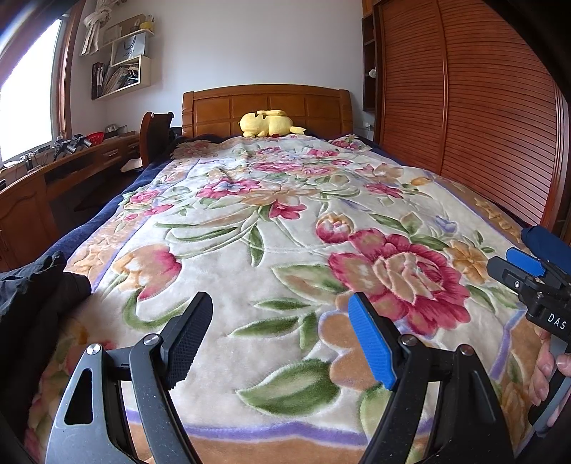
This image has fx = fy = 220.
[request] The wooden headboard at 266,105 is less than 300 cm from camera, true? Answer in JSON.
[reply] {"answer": true}
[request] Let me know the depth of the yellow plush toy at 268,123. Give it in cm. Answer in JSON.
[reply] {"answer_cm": 140.1}
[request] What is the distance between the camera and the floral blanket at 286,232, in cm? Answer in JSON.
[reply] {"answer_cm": 43.7}
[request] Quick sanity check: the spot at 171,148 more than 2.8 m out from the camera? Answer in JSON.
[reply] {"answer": false}
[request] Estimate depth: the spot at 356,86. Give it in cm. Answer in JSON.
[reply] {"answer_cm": 158.8}
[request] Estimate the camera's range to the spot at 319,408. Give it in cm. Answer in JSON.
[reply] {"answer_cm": 16.2}
